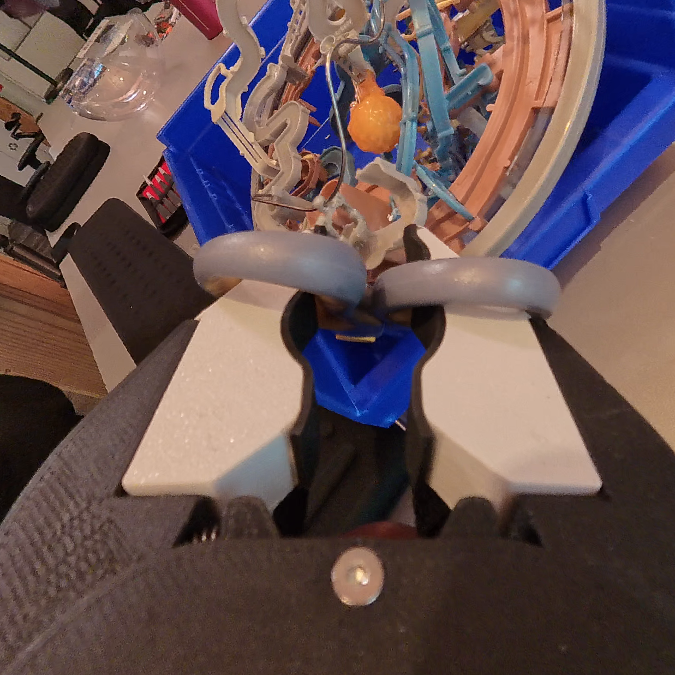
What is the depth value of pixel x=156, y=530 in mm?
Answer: about 63 millimeters
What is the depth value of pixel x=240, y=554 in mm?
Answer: about 56 millimeters
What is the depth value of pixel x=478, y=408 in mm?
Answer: about 75 millimeters
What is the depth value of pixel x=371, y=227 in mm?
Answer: about 162 millimeters
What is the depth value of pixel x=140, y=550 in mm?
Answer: about 61 millimeters
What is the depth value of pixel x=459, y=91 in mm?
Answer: about 156 millimeters
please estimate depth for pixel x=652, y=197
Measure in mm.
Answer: about 199 millimeters
